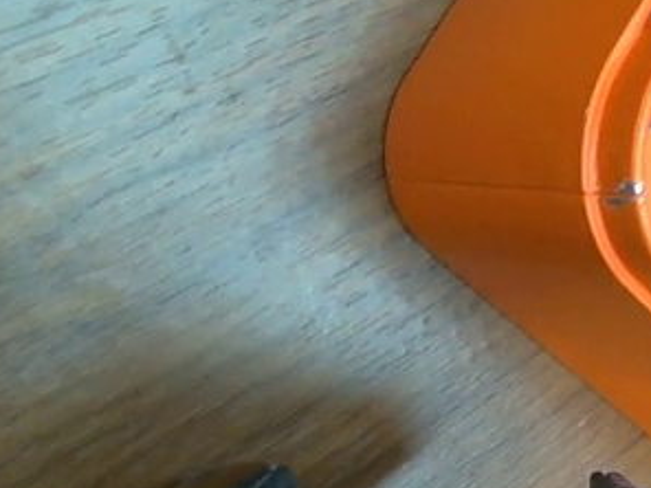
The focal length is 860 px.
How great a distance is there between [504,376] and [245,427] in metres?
0.06

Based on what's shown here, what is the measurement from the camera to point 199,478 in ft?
0.48

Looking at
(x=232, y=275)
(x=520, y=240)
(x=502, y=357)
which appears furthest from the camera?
(x=502, y=357)

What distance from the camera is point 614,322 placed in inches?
4.94

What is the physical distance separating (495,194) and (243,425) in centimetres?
6.0

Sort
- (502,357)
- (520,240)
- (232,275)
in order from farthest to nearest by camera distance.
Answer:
(502,357) → (232,275) → (520,240)

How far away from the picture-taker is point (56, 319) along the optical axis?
134 millimetres

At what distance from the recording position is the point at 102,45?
0.13 meters

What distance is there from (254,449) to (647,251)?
0.254 feet

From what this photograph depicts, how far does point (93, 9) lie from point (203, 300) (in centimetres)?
4.5

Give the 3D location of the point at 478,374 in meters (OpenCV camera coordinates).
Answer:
(0.030, 0.026, 0.169)

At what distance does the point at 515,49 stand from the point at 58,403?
0.09 metres

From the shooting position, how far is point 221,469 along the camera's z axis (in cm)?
14.7

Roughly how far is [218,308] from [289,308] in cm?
1.2

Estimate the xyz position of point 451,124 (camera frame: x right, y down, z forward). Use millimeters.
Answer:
(19, -18, 133)

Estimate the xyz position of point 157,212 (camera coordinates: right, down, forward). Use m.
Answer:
(-0.025, -0.004, 0.139)

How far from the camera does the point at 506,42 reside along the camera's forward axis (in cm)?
13.2

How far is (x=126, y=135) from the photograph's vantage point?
0.14 metres

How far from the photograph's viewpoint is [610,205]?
0.10 meters

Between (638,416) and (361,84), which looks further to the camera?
(638,416)

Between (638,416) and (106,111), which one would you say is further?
(638,416)

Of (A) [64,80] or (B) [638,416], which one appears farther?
(B) [638,416]

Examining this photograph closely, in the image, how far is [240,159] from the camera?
144mm
